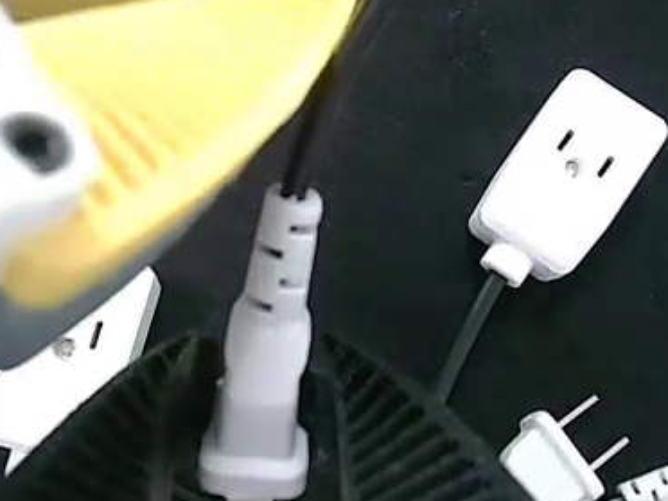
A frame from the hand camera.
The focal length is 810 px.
Is point column 282, row 11 nearer to the point the photo was taken from than the corded socket at column 568, row 176?
Answer: Yes.
what depth is point column 451, row 365 at
(Unit: cm)
Answer: 21.1
Give me the depth of point column 641, row 410. (Unit: cm)
Answer: 21.3
Say the depth of point column 536, row 345. (Unit: cm)
Answer: 21.4
